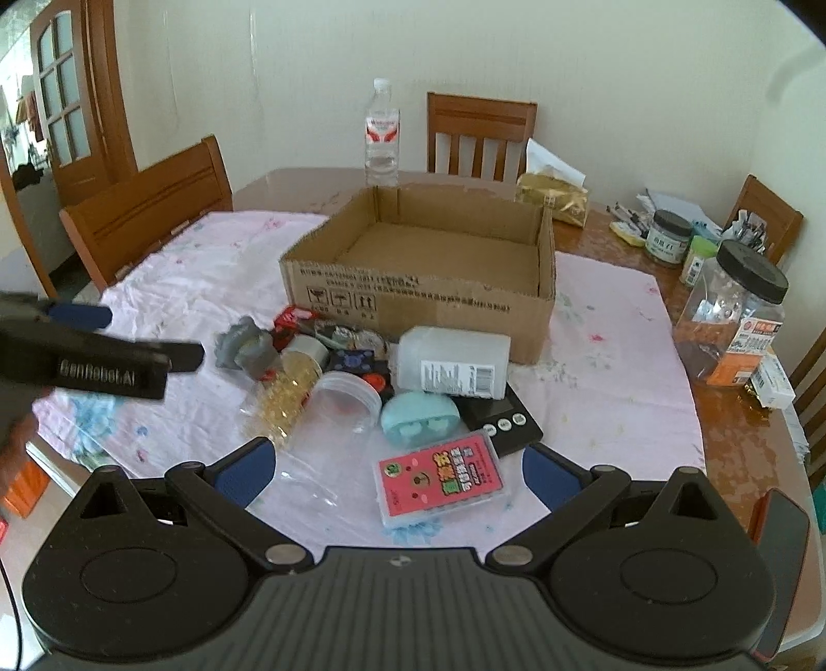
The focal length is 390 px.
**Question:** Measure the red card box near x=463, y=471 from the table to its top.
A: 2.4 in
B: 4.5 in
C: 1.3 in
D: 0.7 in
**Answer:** D

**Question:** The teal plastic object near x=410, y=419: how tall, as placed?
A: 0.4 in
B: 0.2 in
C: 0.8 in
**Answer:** C

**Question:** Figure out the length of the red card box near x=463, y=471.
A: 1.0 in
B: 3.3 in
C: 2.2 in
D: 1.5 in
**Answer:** B

